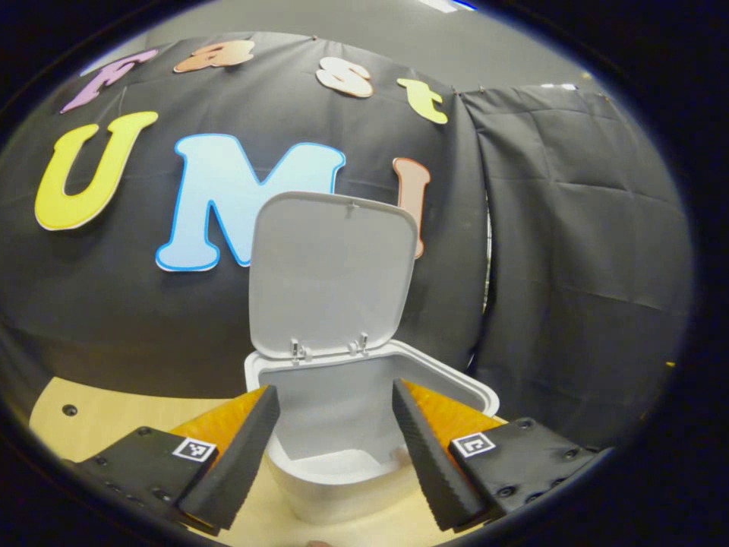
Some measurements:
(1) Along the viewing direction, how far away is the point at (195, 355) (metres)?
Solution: 0.405 m
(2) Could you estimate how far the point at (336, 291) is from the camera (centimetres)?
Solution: 28.9 cm
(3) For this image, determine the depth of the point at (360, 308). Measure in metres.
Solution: 0.312 m
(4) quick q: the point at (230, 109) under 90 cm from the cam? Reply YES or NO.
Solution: YES
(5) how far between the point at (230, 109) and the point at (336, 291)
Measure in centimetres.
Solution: 54.6 cm
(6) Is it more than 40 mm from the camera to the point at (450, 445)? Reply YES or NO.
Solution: YES
